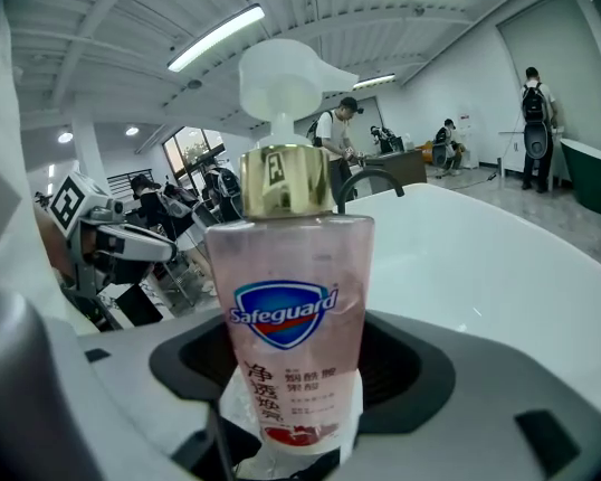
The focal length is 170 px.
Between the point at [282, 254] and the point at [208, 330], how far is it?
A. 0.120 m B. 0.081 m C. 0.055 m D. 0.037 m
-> C.
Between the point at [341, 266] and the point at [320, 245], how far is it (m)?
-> 0.014 m
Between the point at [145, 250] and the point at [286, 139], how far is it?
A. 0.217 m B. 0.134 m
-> A.
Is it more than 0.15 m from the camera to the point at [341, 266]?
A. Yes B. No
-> B.
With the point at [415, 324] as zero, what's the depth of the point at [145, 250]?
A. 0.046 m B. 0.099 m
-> B.
